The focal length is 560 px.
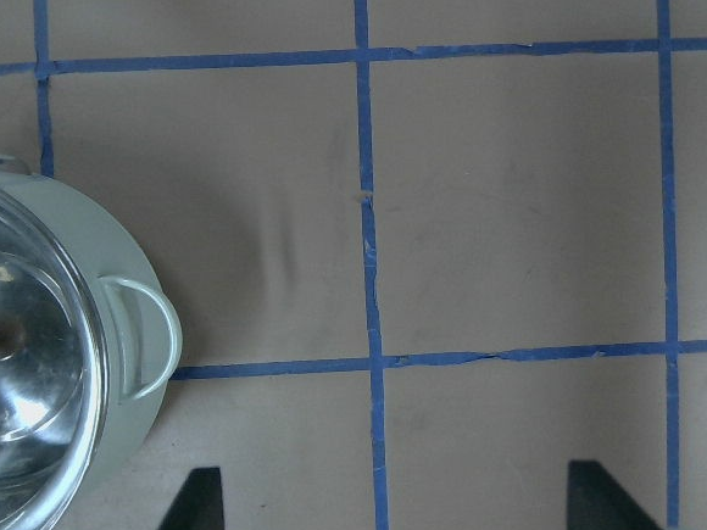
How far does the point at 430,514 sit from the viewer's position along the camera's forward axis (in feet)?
1.45

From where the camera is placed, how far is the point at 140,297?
1.105 ft

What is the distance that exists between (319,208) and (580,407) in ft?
0.84

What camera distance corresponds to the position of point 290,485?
43.9cm

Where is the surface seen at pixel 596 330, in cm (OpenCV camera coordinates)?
(19.0, 5.2, 44.0)

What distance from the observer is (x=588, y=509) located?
0.434ft

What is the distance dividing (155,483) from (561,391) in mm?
325

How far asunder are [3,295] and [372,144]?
11.13 inches

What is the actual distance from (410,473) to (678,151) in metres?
0.33

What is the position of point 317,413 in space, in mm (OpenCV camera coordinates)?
(-28, 116, 437)

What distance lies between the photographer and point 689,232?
0.44 m

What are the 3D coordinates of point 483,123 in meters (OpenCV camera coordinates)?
(0.099, -0.108, 0.432)

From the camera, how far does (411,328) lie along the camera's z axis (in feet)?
1.43

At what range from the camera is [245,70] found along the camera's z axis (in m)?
0.43

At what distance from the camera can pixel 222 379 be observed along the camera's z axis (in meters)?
0.43

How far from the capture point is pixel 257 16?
1.392 ft

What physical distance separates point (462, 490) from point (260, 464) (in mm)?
160

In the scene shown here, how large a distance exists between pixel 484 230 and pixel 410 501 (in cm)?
22.0
